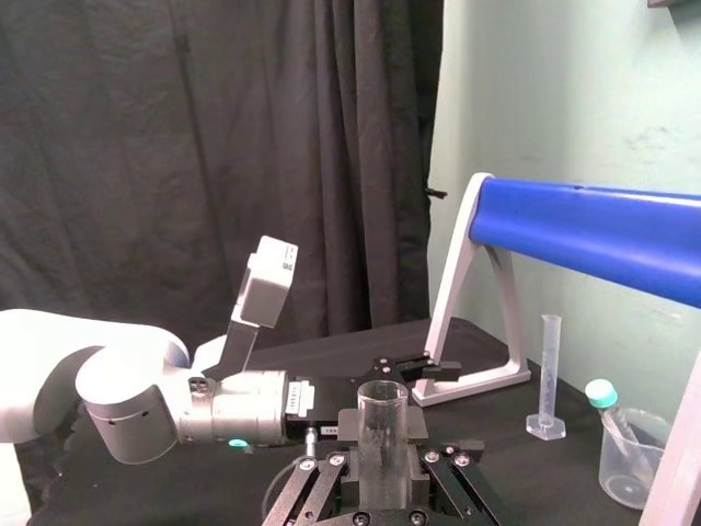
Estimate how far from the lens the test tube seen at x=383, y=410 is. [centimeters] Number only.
14.5

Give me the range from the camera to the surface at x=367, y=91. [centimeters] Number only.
82.2

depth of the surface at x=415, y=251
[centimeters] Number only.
89.1

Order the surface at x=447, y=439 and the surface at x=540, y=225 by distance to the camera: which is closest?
surface at x=540, y=225

